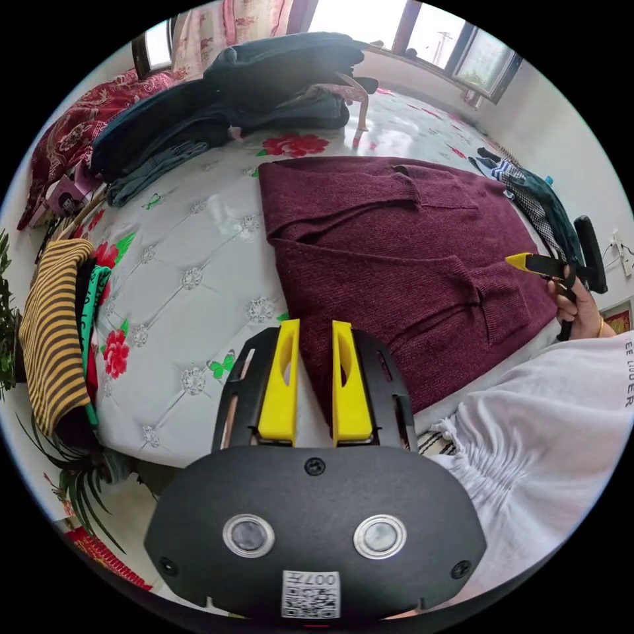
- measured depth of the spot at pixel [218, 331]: 210 mm
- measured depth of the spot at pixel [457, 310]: 226 mm
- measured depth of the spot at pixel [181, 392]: 184 mm
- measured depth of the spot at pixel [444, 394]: 191 mm
